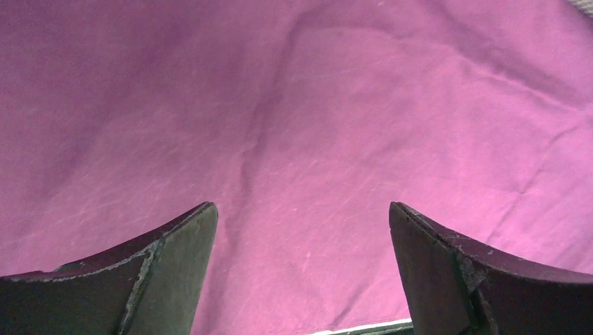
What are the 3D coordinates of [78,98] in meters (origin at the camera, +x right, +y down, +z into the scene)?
(-0.101, -0.031, 0.135)

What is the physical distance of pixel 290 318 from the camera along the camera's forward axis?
27.9 centimetres

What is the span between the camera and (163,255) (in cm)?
9.3

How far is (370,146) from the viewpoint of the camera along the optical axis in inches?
8.45

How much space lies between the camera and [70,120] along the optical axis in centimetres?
13.8

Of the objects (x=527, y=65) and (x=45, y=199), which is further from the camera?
(x=527, y=65)

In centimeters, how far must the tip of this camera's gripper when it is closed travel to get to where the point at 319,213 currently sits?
8.2

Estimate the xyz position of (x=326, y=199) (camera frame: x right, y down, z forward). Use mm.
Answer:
(19, 23, 224)

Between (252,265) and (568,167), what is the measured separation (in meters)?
0.37

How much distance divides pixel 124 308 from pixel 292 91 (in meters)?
0.13

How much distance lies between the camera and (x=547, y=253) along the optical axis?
1.470ft

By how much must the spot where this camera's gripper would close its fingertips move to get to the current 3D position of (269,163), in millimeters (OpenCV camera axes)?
(-20, -22, 41)

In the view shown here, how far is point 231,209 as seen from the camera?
0.644ft

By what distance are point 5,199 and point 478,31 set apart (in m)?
0.29

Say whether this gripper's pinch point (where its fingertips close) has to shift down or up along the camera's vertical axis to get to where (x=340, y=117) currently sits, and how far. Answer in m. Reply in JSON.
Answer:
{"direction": "up", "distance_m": 0.051}

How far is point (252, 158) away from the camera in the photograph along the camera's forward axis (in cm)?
18.4

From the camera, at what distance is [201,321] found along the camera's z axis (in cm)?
23.6

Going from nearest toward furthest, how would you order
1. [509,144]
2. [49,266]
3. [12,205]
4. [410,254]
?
[410,254] → [12,205] → [49,266] → [509,144]

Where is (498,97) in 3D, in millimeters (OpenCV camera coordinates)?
(158, -56, 240)

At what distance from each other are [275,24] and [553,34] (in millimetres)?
223

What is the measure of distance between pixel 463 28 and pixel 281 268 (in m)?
0.22

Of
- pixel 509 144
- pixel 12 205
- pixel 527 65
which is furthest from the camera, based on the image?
pixel 509 144

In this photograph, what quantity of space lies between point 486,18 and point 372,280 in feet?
0.79

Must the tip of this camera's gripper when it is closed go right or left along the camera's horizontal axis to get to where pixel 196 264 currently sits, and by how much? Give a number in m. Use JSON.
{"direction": "left", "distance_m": 0.042}

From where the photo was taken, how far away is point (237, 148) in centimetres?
17.7

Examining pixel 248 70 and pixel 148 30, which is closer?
pixel 148 30

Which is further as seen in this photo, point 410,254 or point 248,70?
point 248,70
